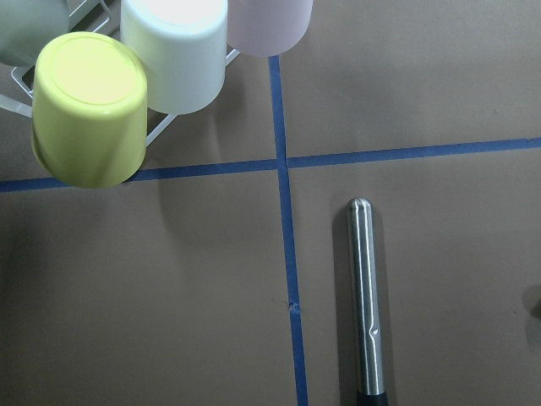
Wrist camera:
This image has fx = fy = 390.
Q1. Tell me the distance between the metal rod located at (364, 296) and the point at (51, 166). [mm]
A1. Approximately 269 mm.

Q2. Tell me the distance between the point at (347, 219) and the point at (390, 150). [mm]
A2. Approximately 77 mm.

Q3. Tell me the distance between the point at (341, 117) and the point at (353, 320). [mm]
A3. Approximately 189 mm.

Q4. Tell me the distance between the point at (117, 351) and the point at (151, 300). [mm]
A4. Approximately 56 mm.

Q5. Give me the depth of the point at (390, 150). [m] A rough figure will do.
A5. It's about 0.37 m away.

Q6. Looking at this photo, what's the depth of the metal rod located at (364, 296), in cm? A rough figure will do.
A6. 35 cm or so.

